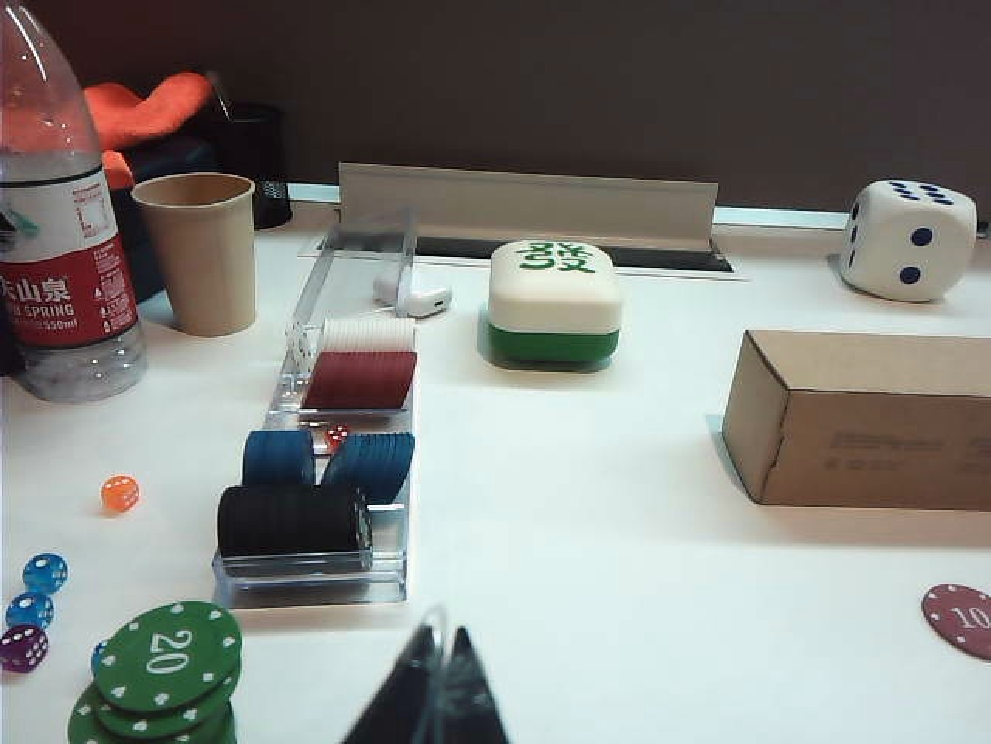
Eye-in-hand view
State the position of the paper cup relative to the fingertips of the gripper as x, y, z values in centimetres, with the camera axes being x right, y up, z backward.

[-18.1, 13.6, -33.7]

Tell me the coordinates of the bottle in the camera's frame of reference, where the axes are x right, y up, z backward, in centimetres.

[-23.3, 4.4, -37.2]

